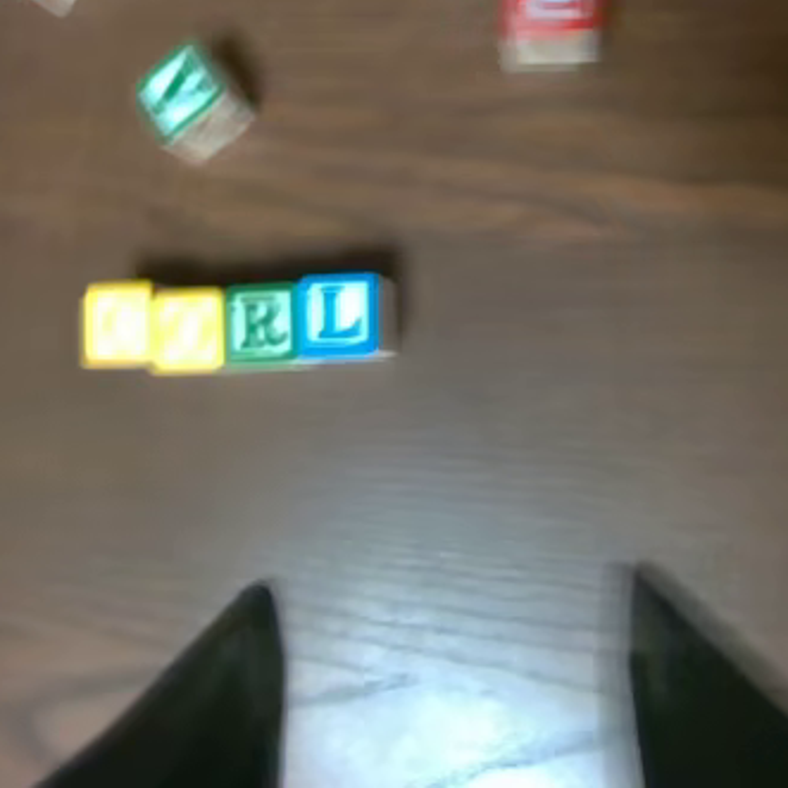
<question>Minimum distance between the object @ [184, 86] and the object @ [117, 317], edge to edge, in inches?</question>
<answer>2.2</answer>
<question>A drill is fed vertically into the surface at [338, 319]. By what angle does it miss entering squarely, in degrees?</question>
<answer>2</answer>
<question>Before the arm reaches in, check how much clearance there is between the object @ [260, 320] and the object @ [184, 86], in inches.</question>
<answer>2.5</answer>
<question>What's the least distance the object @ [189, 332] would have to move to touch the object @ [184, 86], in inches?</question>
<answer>2.4</answer>
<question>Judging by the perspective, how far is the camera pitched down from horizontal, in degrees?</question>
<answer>76</answer>
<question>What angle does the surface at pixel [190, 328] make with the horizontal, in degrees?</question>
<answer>0</answer>
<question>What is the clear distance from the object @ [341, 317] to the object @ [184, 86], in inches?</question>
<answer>3.1</answer>
